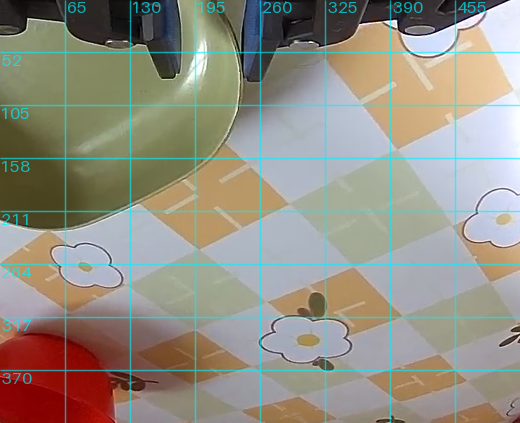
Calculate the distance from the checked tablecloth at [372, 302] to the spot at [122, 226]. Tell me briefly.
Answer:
~14.7 centimeters
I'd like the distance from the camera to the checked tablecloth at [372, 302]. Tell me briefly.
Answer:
Depth: 29.8 centimeters.
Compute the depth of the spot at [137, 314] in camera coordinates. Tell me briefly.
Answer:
About 31.9 centimeters from the camera.
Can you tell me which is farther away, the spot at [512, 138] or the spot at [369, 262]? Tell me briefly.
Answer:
The spot at [369, 262] sits farther back.
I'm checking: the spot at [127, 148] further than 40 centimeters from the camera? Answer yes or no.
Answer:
no
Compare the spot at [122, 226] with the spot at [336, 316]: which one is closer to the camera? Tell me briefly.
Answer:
The spot at [122, 226], I think.
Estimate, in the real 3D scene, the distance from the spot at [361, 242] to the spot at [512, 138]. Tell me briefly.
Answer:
My estimate is 9.2 centimeters.
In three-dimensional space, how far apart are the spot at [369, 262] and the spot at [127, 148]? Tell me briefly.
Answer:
I'd say 13.9 centimeters.
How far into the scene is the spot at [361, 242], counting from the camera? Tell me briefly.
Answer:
I'd say 26.3 centimeters.
